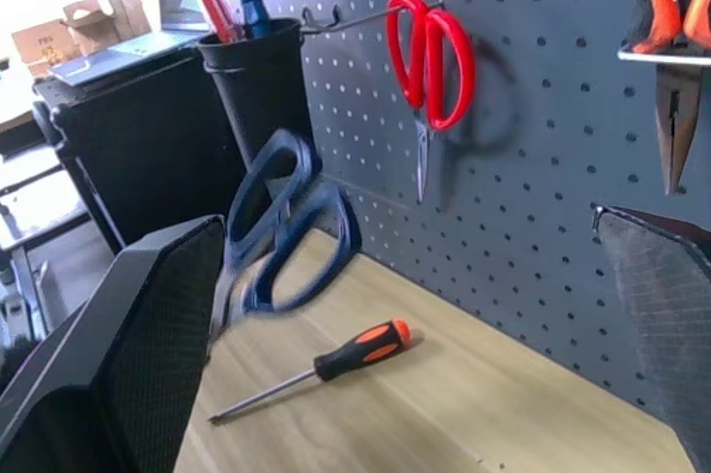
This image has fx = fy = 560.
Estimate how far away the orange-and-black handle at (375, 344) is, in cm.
46.5
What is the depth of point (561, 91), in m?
0.297
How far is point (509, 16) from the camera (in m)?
0.302
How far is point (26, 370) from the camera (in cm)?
6.4
